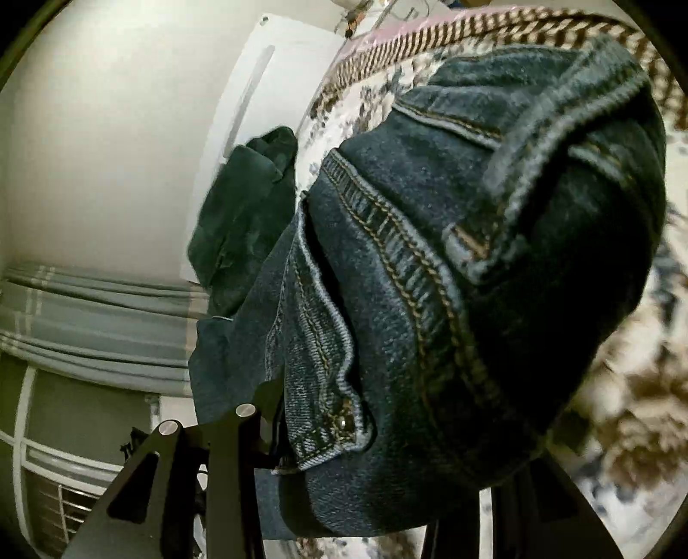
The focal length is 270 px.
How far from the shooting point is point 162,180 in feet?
3.75

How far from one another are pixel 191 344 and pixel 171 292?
0.43 m

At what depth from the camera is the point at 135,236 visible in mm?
1276

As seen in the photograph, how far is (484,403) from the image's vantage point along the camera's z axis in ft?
0.16

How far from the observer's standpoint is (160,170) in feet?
3.61

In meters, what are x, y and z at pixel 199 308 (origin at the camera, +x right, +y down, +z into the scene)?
(-0.986, 0.112, 1.636)

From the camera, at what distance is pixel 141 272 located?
1.45 meters

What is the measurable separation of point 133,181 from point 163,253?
54.0cm

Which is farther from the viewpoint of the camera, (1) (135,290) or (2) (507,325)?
(1) (135,290)

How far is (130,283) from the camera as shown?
143.6 centimetres

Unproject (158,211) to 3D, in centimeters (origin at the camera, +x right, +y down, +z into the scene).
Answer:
(-110.8, -48.1, 125.9)

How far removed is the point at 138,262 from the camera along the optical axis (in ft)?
4.58

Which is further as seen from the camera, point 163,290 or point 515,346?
point 163,290

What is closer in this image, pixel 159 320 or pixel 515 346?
pixel 515 346

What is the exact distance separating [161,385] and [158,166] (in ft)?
4.13

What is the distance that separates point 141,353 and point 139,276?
567mm

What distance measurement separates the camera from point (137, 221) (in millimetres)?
1222
